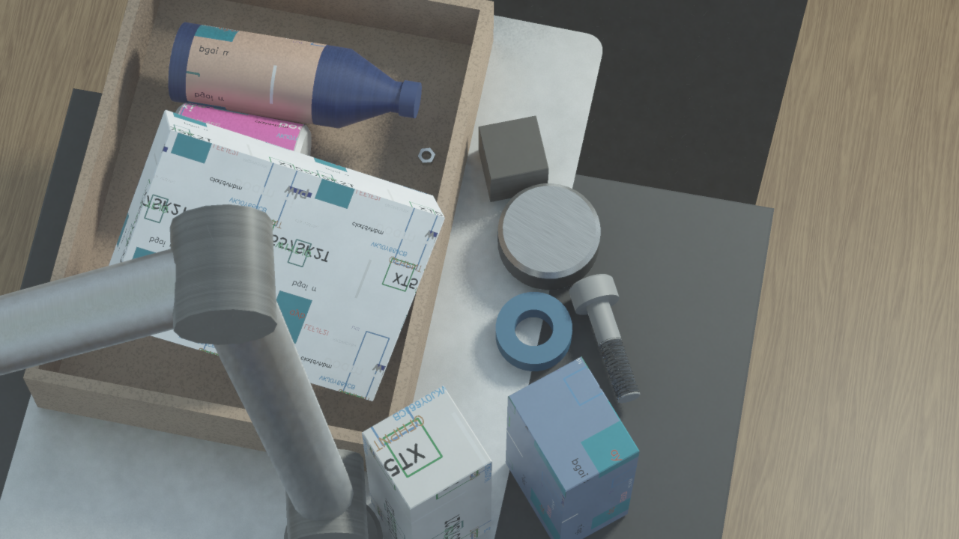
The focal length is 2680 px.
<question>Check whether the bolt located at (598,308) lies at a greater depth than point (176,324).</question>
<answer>Yes</answer>
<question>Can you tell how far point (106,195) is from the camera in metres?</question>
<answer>2.25 m</answer>
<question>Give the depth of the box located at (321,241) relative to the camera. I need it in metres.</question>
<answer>2.07 m</answer>
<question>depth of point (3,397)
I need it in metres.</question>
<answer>2.20 m</answer>
